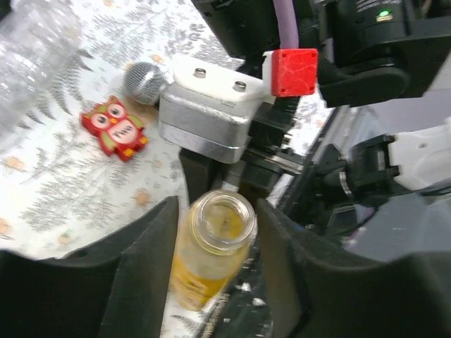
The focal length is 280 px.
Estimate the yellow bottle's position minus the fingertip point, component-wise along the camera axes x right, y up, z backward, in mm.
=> (0, -15, 7)
